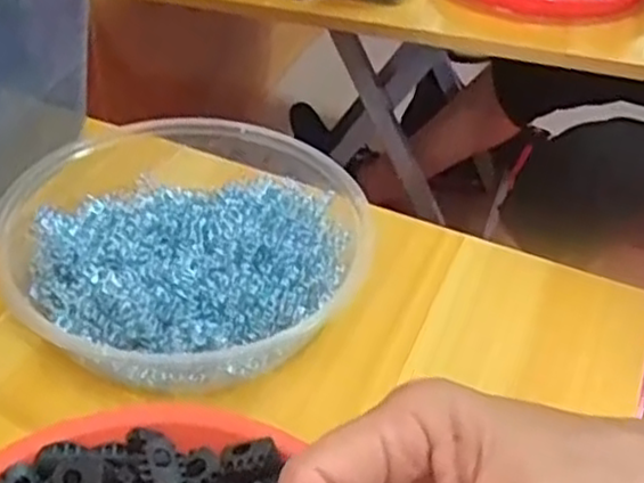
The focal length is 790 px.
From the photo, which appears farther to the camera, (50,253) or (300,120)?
(300,120)

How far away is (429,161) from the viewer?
1.338 m

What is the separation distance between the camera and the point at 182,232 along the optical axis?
396 mm

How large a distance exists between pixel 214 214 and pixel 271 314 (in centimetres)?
6.4

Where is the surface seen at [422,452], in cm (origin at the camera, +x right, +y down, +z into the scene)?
(2.7, 5.7, 21.4)

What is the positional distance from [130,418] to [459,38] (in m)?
0.544

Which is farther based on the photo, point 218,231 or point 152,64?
point 152,64

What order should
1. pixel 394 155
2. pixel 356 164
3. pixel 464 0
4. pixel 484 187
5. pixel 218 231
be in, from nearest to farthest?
pixel 218 231, pixel 464 0, pixel 394 155, pixel 356 164, pixel 484 187

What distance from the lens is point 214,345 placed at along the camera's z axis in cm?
36.6

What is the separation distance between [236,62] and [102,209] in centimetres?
107.1

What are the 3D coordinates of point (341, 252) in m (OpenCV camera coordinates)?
(0.010, 0.006, 0.406)

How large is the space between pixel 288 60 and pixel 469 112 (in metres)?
0.330

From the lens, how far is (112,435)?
31.1 cm

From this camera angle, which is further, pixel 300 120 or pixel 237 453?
pixel 300 120

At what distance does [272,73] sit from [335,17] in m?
0.656

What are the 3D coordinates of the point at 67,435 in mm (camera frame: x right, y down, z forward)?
(-101, 77, 308)

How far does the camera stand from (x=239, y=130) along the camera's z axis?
1.502ft

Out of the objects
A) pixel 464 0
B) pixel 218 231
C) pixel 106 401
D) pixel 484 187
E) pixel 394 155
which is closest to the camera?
pixel 106 401

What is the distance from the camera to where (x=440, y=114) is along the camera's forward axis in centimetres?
127.9

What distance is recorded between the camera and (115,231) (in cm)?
38.3

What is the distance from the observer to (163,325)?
36.2cm

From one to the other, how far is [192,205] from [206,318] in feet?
0.220

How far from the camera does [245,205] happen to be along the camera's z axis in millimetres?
412
